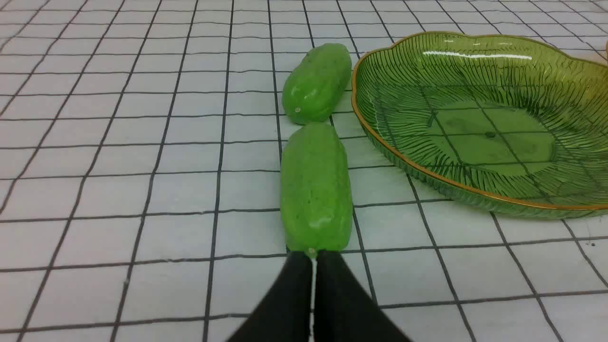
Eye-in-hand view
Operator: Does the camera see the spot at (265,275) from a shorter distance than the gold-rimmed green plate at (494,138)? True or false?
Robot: true
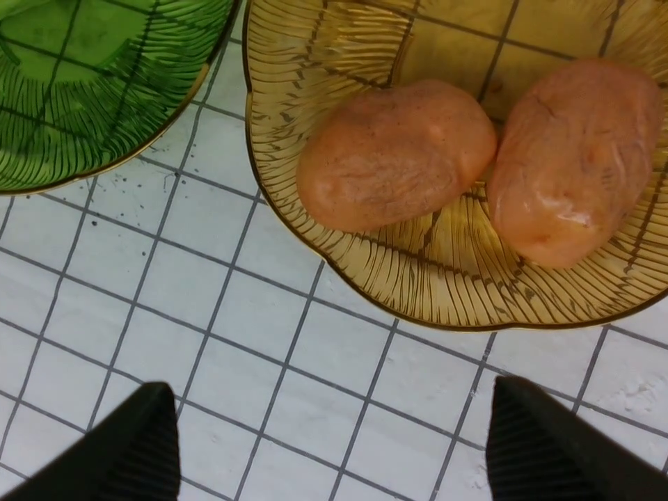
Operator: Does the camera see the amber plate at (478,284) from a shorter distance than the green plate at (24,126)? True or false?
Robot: true
